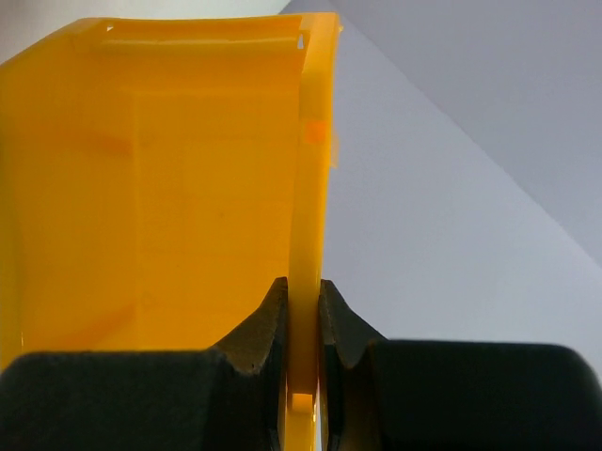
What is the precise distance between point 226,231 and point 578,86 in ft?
1.773

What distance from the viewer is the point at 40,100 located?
15.0cm

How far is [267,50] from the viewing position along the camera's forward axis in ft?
0.539

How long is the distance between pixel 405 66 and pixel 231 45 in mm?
481

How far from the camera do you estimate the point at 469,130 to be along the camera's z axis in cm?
59.3

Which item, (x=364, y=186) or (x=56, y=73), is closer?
(x=56, y=73)

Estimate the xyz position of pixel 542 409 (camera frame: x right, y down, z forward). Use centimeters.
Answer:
(2.0, 1.5, 3.1)

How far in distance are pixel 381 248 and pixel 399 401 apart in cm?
53.5

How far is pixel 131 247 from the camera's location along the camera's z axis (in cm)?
20.5

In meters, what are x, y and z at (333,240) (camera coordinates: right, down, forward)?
(0.037, 0.013, 0.546)

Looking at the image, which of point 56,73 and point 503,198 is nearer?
point 56,73

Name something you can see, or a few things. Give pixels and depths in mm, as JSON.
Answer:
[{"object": "yellow bin", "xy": [169, 178], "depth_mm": 203}]

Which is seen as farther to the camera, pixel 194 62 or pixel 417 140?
pixel 417 140

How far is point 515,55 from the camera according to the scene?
52.8 cm

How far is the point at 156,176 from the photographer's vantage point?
203 millimetres

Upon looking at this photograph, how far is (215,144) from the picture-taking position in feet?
0.654

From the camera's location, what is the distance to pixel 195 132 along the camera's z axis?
0.652 feet

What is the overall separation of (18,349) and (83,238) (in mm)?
55
